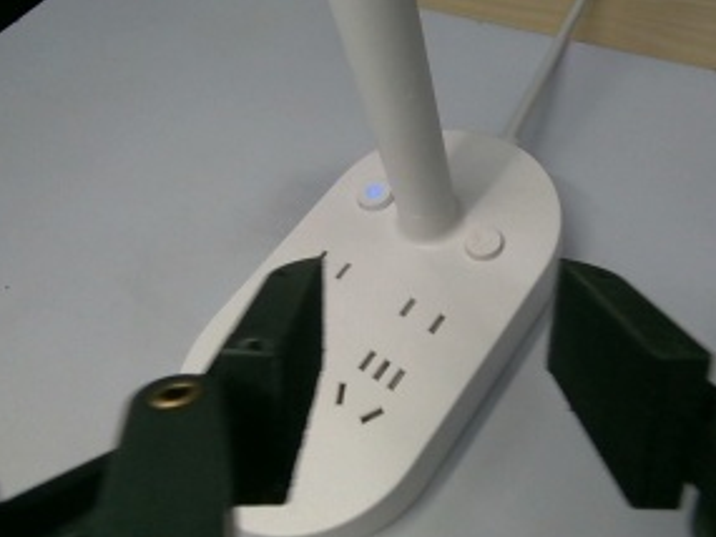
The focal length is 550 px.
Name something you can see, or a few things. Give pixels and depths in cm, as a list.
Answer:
- post (393,81): 15.0 cm
- small button (375,191): 22.8 cm

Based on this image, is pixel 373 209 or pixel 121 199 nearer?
pixel 373 209

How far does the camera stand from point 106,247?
30.2 centimetres

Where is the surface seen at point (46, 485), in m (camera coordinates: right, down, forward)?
(-0.036, 0.025, 0.066)

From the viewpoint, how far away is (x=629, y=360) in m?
0.074

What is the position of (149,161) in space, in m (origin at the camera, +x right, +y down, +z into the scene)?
(-0.125, -0.064, 0.333)

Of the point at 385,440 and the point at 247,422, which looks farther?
the point at 385,440

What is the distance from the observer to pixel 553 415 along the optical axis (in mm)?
192

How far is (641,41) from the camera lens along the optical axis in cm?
30.3

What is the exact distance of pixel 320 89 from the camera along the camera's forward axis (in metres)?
0.326

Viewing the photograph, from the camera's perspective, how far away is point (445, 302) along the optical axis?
194 millimetres

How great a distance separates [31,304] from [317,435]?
19.8 cm

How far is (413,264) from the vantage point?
0.206 meters

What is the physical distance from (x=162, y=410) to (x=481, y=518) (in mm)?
148

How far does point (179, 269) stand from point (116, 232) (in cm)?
5.6

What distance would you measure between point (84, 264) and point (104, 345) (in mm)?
58

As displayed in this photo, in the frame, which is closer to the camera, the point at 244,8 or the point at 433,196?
the point at 433,196

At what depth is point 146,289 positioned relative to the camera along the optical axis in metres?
0.277
